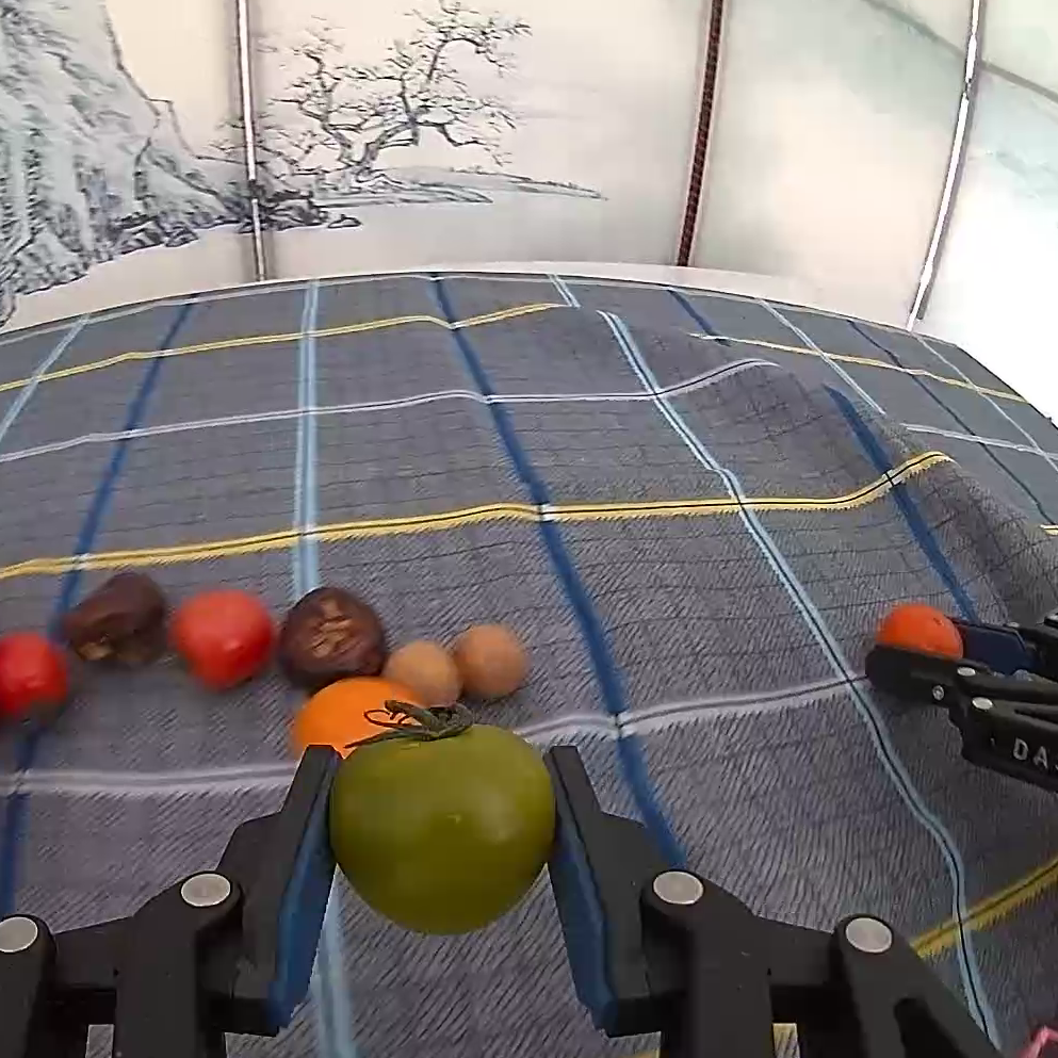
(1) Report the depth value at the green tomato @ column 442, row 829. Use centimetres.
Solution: 9.0
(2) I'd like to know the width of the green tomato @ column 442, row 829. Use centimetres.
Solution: 3.5
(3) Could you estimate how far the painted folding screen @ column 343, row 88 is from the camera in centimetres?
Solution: 49.4
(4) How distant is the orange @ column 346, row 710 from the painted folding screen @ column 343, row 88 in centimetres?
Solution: 62.1
